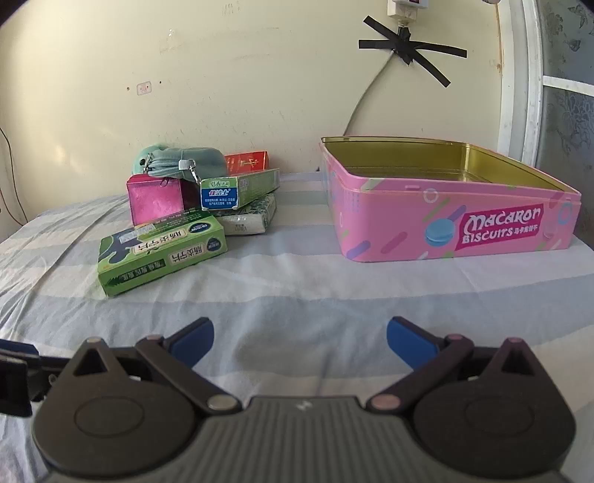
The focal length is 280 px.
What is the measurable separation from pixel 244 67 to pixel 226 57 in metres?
0.038

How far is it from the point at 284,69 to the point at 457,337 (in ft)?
1.562

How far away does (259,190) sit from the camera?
11.35 inches

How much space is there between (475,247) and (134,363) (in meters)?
0.255

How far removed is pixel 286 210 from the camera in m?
0.319

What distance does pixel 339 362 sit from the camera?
14.1 centimetres

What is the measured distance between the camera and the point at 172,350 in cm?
8.5

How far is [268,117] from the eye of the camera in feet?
1.446

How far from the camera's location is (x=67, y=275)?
0.221m

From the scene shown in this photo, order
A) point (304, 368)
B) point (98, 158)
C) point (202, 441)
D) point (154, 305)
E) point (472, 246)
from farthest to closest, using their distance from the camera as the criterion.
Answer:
point (98, 158), point (472, 246), point (154, 305), point (304, 368), point (202, 441)

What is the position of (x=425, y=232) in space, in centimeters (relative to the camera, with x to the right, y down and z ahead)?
(9.7, -2.0, 20.7)

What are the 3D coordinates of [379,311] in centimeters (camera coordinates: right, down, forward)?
(4.8, 3.5, 17.3)

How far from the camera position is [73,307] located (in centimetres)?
17.8

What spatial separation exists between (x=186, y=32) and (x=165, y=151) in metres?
0.309

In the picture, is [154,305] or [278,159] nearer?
[154,305]

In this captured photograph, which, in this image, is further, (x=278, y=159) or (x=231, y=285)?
(x=278, y=159)

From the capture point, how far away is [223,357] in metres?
0.146

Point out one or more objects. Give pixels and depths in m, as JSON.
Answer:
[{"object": "red box", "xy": [247, 162], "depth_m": 0.453}, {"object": "pink pouch", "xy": [156, 201], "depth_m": 0.277}, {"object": "white packet", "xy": [247, 219], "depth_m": 0.253}, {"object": "small blue-and-green box", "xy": [238, 190], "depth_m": 0.232}, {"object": "teal zip pouch", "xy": [182, 160], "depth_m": 0.238}, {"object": "open pink macaron biscuit tin", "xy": [446, 223], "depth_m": 0.203}]
